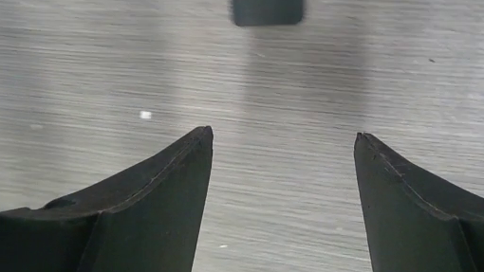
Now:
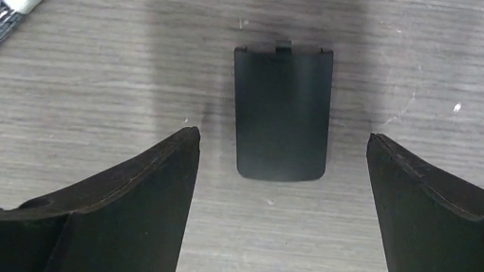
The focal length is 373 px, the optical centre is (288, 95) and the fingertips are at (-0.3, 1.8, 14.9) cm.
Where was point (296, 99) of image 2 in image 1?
out of view
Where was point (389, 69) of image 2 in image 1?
out of view
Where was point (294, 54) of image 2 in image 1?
out of view
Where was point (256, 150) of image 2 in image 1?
[248, 5]
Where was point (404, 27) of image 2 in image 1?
out of view
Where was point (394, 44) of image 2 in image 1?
out of view
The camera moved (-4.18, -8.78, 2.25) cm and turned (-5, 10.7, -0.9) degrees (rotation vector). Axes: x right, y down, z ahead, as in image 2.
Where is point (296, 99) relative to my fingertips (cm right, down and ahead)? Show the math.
Match in image 1: out of view, so can't triangulate
Estimated depth: about 14.8 cm
Right of the camera = (x - centre x) * depth / focal length = (296 - 288) * 14.8 / 373 = 0.3 cm
Down from the camera = (y - centre y) * depth / focal length = (99 - 95) * 14.8 / 373 = 0.2 cm
From the fingertips = (right, down, depth) - fingertips = (0.3, 0.2, 14.8) - (-0.3, 1.8, 14.9) = (0.6, -1.6, -0.1) cm
Is that point where the fingertips would close? maybe
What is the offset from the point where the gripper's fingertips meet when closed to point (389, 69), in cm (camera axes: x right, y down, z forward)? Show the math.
Match in image 1: out of view, so can't triangulate
Estimated depth: about 14.8 cm
Right of the camera = (x - centre x) * depth / focal length = (389 - 288) * 14.8 / 373 = 4.0 cm
Down from the camera = (y - centre y) * depth / focal length = (69 - 95) * 14.8 / 373 = -1.0 cm
From the fingertips = (right, down, depth) - fingertips = (4.0, -1.0, 14.8) - (-0.3, 1.8, 14.9) = (4.3, -2.8, -0.1) cm
Is that point where the fingertips would close? no
